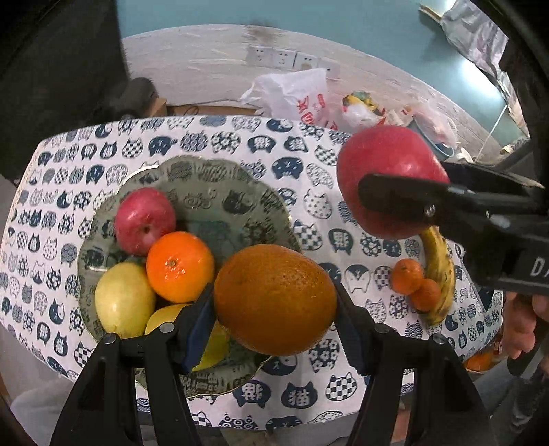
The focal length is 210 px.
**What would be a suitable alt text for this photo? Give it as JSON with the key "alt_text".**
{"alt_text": "Black grippers holding round fruit above a patterned tablecloth with a grey plate of fruit"}

**Give me the direct distance from the surface at x=381, y=320 to the plate @ x=219, y=185. Give it in centimeters. No need to be exact.**
26

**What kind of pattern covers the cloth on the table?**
Small repeated dark blue and grey motifs on white

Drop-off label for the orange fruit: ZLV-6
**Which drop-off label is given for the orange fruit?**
The drop-off label for the orange fruit is ZLV-6.

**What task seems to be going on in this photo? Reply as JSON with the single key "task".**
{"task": "using grippers to pick up fruit and gather it on a plate"}

**distance from camera to the plate @ x=219, y=185? Give it in centimeters. No need to be exact.**
24

